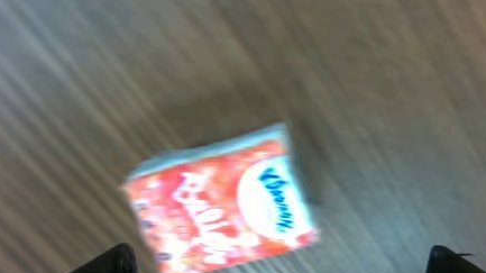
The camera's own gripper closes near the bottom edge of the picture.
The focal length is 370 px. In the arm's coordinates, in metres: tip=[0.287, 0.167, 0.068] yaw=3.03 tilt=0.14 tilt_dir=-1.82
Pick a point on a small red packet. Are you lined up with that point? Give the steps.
Small red packet: pixel (216, 198)
Going straight down, the gripper lands at: (279, 182)
Gap right in the picture: about -0.025 m
Gap up in the picture: about -0.007 m
Picture right, in the arm's axes = (cos(yaw), sin(yaw)) = (cos(3.03), sin(3.03)) = (-0.994, 0.111)
Picture up, in the arm's axes = (-sin(yaw), cos(yaw)) = (-0.111, -0.994)
Move = gap right * picture right + gap up * picture up = -0.025 * (-0.994, 0.111) + (-0.007) * (-0.111, -0.994) = (0.026, 0.004) m
Target = tip + move = (0.287, 0.167) + (0.026, 0.004) = (0.313, 0.171) m
Length of the move = sqrt(0.026^2 + 0.004^2) = 0.026 m
Lined up (within 0.02 m)? 0.026 >= 0.02, so no
